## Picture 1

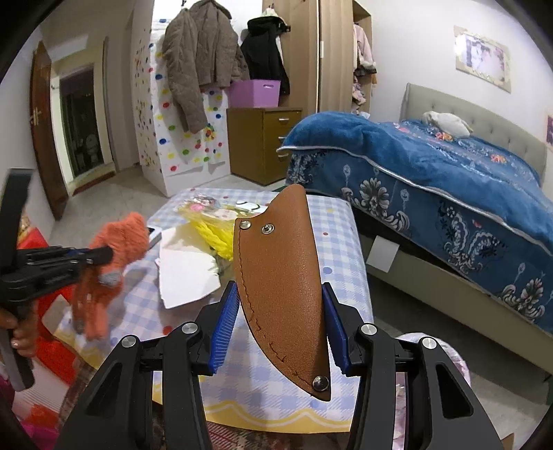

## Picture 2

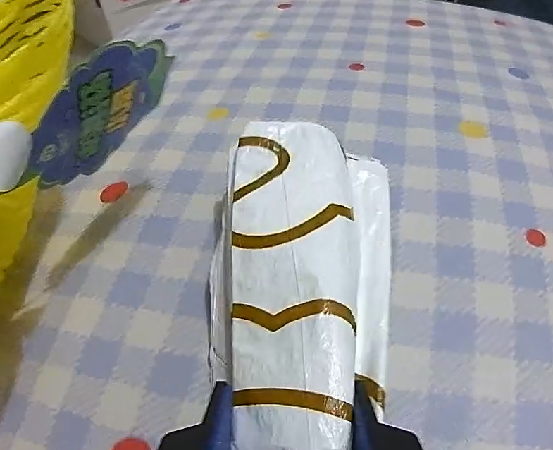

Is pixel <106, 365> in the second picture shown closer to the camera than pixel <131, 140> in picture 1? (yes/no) Yes
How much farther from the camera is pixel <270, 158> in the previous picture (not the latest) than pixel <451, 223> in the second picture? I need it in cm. 134.3
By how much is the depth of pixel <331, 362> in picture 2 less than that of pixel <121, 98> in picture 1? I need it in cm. 168.1
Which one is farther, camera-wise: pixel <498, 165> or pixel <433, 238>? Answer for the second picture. pixel <498, 165>
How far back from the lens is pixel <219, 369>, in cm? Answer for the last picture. 13.5
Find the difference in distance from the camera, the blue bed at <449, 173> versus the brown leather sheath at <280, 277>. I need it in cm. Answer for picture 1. 26.6
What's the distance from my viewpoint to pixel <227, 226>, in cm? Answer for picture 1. 26.5
